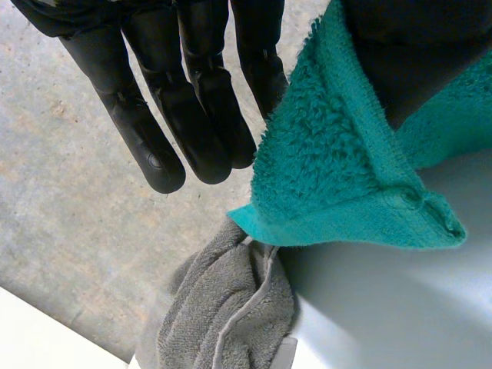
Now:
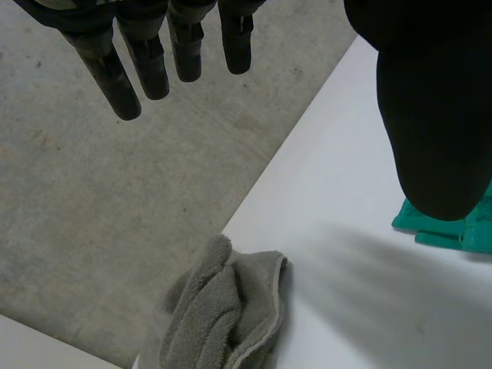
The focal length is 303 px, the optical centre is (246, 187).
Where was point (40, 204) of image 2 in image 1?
[52, 176]
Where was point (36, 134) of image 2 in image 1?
[55, 104]
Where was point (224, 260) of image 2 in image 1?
[239, 240]
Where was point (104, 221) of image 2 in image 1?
[116, 200]
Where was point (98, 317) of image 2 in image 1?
[100, 301]
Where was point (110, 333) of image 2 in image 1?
[111, 320]
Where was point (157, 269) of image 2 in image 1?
[166, 256]
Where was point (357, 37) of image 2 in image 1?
hidden
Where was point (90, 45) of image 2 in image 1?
on the gripper
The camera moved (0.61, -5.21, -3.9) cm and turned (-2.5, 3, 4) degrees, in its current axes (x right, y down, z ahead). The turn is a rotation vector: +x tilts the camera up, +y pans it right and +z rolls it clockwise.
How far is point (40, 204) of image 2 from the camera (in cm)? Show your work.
Match in image 1: (52, 176)
Lens distortion: small
Without the rotation = (52, 176) rotated by (2.5, -3, -4) degrees = (28, 177)
Parallax in y = 177 − 204 = -27 px
Pixels from centre = 177 − 187 = -10 px
Depth = (focal length × move down − pixels from centre × move ahead) ÷ parallax = (303 × (-5.21) − (-10) × (-3.9)) ÷ (-27) = (-1578.63 − 39) ÷ (-27) = -1617.63 ÷ (-27) = 59.9 cm
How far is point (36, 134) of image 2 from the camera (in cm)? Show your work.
Match in image 1: (55, 104)
Lens distortion: small
Without the rotation = (55, 104) rotated by (2.5, -3, -4) degrees = (23, 101)
Parallax in y = 101 − 134 = -33 px
Pixels from centre = 101 − 187 = -86 px
Depth = (focal length × move down − pixels from centre × move ahead) ÷ parallax = (303 × (-5.21) − (-86) × (-3.9)) ÷ (-33) = (-1578.63 − 335.4) ÷ (-33) = -1914.03 ÷ (-33) = 58.0 cm
